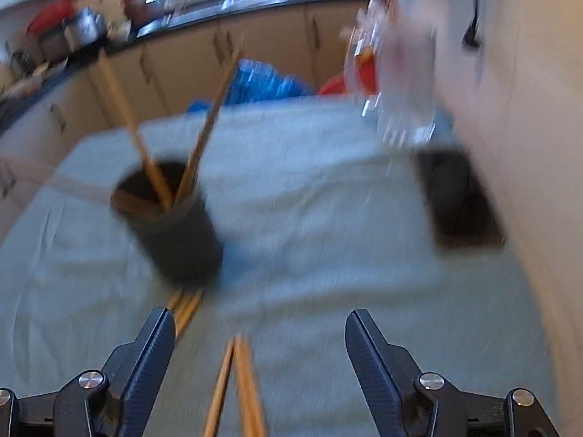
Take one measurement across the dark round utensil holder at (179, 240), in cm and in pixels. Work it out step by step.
Real size ≈ 12.4 cm
Edges: (137, 170), (213, 276)
Size in the image = √((213 - 137)² + (276 - 170)²) = 130 px
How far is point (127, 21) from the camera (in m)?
1.561
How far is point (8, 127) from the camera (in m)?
0.962
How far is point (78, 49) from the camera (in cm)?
130.5
